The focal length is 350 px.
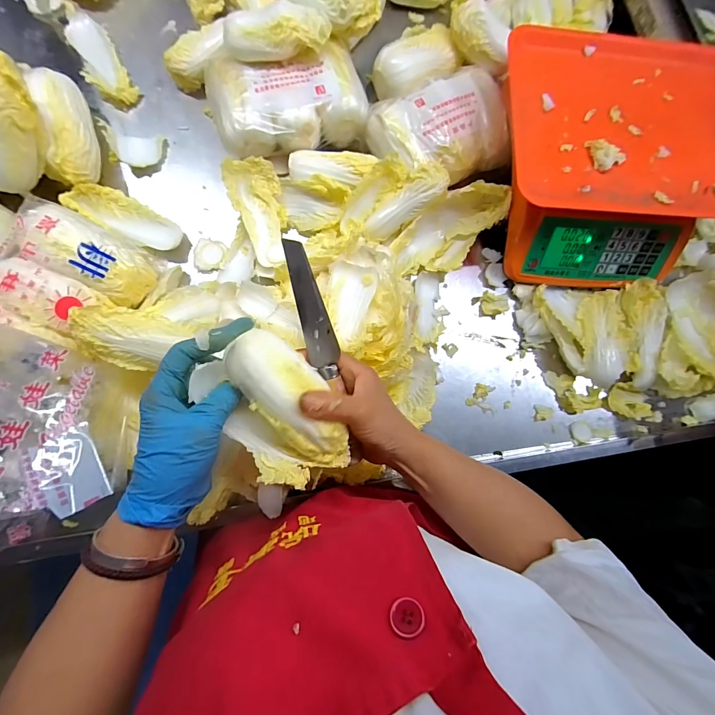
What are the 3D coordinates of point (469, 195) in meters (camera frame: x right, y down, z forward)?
(0.147, -0.211, 0.458)

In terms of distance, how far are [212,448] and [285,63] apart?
463 millimetres

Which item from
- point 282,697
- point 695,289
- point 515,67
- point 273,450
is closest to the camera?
point 282,697

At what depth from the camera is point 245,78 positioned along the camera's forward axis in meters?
0.428

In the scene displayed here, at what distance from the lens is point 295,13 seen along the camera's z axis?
406 mm

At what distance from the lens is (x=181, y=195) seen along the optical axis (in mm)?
468

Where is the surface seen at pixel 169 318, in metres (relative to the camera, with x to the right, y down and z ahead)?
(-0.187, -0.039, 0.355)

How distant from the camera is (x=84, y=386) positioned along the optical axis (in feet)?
1.059

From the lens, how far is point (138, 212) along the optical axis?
1.491ft

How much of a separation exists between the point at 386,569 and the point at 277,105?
49.2 centimetres

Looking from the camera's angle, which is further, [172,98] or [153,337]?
[172,98]

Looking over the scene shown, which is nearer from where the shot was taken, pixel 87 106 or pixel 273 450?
pixel 273 450

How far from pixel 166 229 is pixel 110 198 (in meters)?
0.078

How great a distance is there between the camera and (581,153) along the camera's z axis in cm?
40.4

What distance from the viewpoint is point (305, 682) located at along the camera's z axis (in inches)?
6.80

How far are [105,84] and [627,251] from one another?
2.339 feet

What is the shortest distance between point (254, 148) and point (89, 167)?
0.637ft

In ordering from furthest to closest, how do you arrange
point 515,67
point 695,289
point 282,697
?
point 695,289 → point 515,67 → point 282,697

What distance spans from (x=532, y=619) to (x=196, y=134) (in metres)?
0.618

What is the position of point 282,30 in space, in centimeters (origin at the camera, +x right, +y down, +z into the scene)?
(-8.5, -37.1, 40.3)

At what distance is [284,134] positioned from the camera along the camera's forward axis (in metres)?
0.435

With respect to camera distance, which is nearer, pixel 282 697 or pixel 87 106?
pixel 282 697

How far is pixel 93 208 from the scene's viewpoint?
44.4 cm
